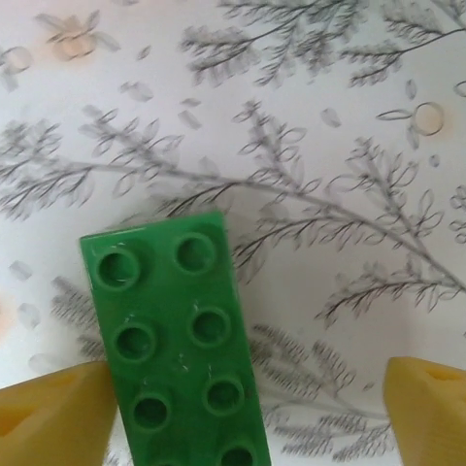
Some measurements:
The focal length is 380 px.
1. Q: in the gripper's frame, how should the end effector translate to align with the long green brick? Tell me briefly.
About 0.6 inches to the left and 0.5 inches up.
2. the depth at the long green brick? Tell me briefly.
Somewhere near 3.3 inches.
